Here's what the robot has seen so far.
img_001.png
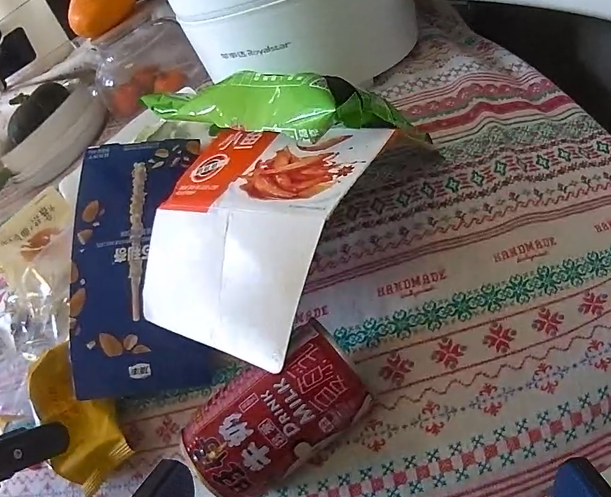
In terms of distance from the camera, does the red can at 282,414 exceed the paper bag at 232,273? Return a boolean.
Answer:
False
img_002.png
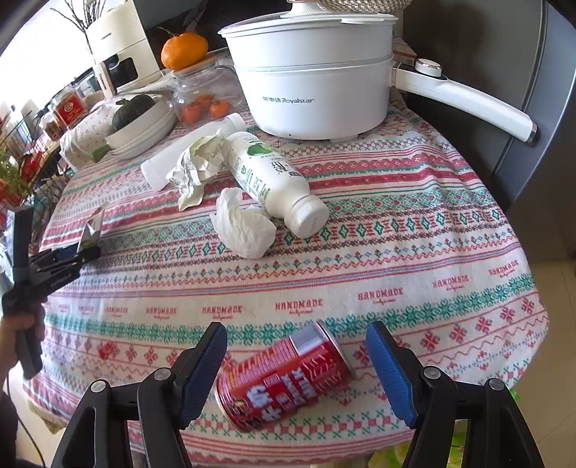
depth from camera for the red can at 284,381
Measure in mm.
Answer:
120 millimetres.
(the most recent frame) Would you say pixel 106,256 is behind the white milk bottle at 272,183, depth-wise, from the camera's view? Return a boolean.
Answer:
True
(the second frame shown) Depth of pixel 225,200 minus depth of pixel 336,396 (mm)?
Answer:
46 millimetres.
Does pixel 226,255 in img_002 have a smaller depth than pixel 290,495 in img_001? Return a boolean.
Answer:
False
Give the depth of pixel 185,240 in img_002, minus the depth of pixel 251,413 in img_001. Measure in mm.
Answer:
89 millimetres.
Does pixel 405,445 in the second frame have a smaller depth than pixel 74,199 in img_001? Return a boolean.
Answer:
True
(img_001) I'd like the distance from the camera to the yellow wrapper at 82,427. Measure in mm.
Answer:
225 millimetres.
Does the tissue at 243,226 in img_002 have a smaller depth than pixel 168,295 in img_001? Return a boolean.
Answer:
True
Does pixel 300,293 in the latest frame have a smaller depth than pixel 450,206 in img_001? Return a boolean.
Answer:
True
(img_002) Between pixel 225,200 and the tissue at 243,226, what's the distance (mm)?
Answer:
27 millimetres.
